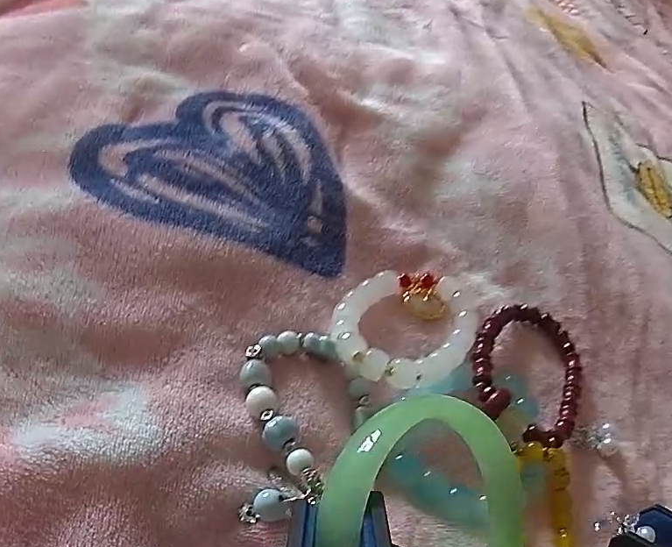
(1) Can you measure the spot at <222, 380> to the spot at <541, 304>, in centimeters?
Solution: about 15.0 centimeters
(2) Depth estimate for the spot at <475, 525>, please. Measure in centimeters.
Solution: about 16.1 centimeters
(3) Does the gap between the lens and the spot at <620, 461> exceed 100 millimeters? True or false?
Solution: true
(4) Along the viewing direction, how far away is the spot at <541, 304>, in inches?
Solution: about 9.4 inches
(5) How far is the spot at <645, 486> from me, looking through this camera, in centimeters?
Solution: about 19.1 centimeters
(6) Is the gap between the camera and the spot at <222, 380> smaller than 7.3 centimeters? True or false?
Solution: false
